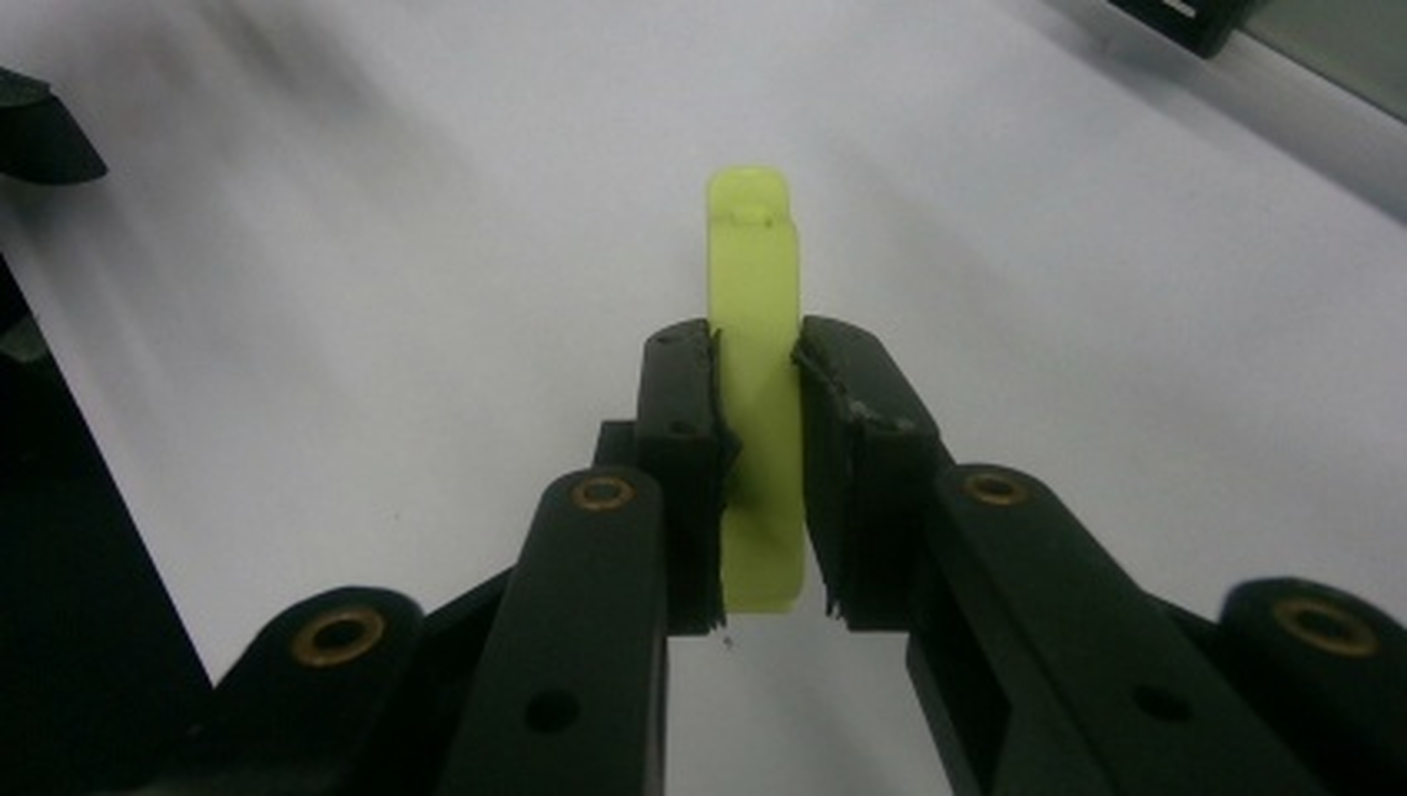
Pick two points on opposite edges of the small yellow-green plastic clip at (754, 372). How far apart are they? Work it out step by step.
Actual span ≈ 5.9 cm
Edges: (751, 167), (759, 611)
Span in the image = √((759 - 751)² + (611 - 167)²) = 444 px
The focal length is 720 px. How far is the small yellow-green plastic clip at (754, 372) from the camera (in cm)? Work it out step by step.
Depth = focal length · actual span / span in the image = 720 · 5.9 / 444 = 9.6 cm
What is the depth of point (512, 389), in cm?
17.0
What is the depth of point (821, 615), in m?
0.138
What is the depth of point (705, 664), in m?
0.143
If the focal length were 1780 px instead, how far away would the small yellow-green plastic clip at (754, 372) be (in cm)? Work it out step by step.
Depth = focal length · actual span / span in the image = 1780 · 5.9 / 444 = 23.7 cm
